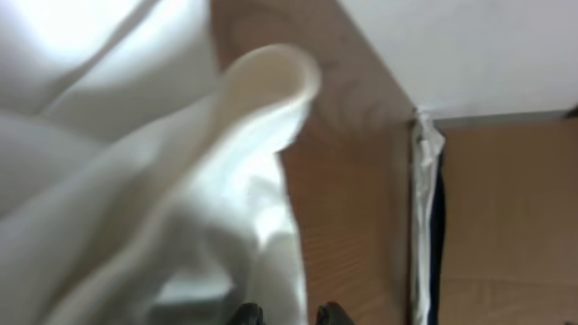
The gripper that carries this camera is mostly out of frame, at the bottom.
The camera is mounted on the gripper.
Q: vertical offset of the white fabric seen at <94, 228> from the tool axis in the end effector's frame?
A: 11 millimeters up
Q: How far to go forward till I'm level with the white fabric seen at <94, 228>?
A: 24 millimeters
